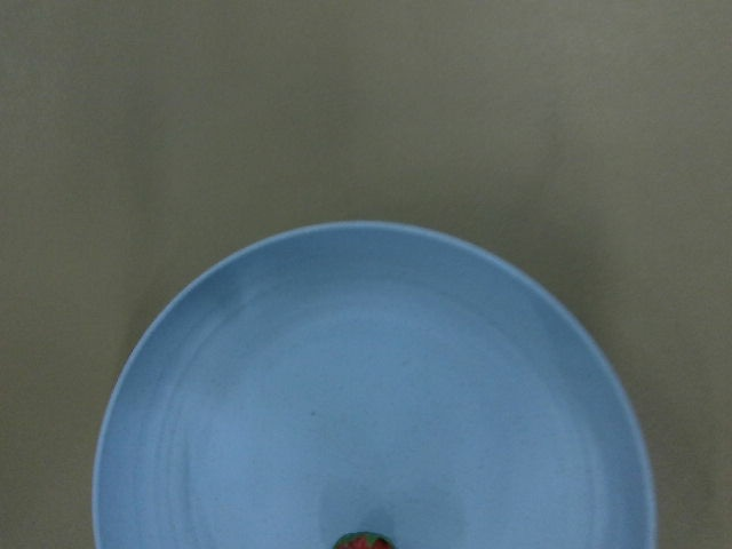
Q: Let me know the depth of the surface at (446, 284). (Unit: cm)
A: 21.8 cm
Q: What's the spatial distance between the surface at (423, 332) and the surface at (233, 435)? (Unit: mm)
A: 97 mm
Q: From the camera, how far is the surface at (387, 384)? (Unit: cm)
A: 22.7 cm
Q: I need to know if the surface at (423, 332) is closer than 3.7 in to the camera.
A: no
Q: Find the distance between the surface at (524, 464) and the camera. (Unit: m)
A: 0.216 m
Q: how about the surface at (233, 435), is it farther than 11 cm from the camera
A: yes
